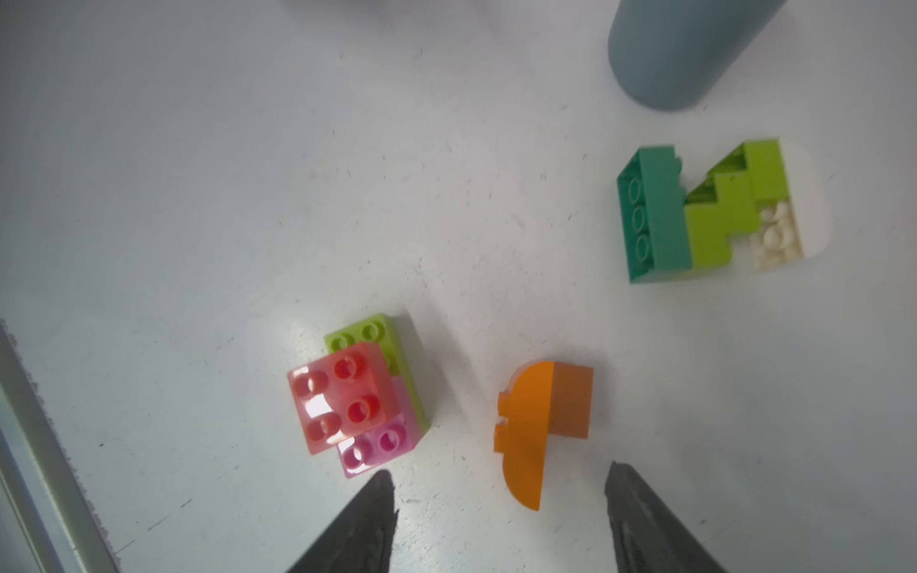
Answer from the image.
the orange block at (546, 404) lateral offset:
26 mm to the right
end effector to the orange block at (546, 404) axial:
53 mm
